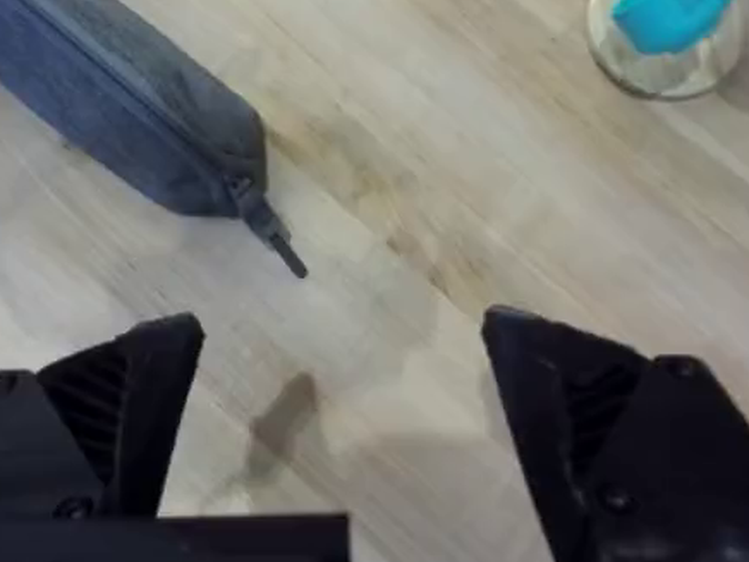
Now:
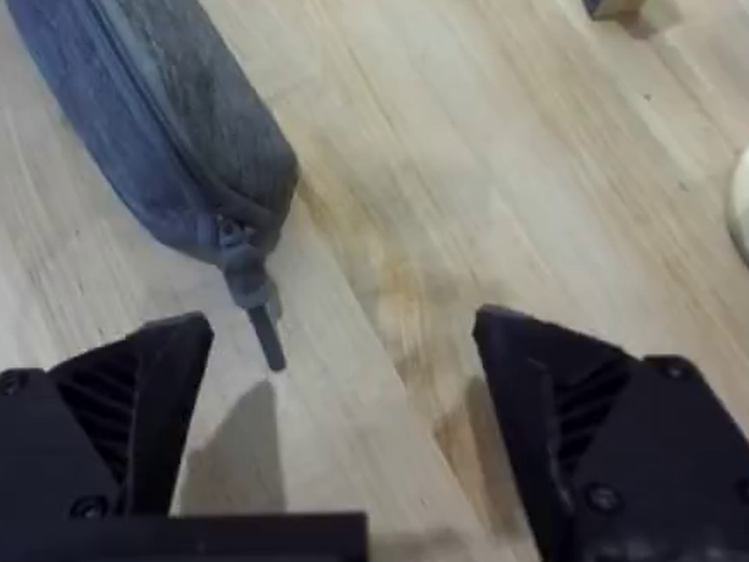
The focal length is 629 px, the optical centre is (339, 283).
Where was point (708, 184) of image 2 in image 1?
[571, 31]
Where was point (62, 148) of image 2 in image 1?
[73, 168]
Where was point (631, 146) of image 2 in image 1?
[506, 21]
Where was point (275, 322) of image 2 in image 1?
[289, 242]
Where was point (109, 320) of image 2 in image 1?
[168, 287]
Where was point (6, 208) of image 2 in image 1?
[49, 229]
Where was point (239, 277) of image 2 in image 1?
[255, 215]
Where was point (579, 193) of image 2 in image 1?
[479, 70]
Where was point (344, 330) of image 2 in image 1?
[341, 231]
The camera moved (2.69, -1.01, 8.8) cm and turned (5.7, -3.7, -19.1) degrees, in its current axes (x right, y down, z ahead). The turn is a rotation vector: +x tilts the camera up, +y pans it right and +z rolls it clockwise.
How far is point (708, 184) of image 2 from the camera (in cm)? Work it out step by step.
Same point in image 1: (571, 31)
Lens distortion: small
Without the rotation = (571, 31) rotated by (-5.7, 3.7, 19.1) degrees = (671, 189)
Disparity in x = 671 - 708 = -37 px
Pixels from centre = 671 - 339 = 332 px
Depth = (focal length * move right - pixels from centre * move ahead) / disparity = (629 * 2.69 - 332 * 8.8) / (-37) = (1692.01 - 2921.6) / (-37) = -1229.59 / (-37) = 33.2 cm
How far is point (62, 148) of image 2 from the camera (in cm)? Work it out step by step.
Same point in image 1: (73, 168)
Lens distortion: small
Without the rotation = (73, 168) rotated by (-5.7, 3.7, 19.1) degrees = (163, 162)
Disparity in x = 163 - 62 = 101 px
Pixels from centre = 163 - 339 = -176 px
Depth = (focal length * move right - pixels from centre * move ahead) / disparity = (629 * 2.69 - (-176) * 8.8) / 101 = (1692.01 - (-1548.8)) / 101 = 3240.81 / 101 = 32.1 cm
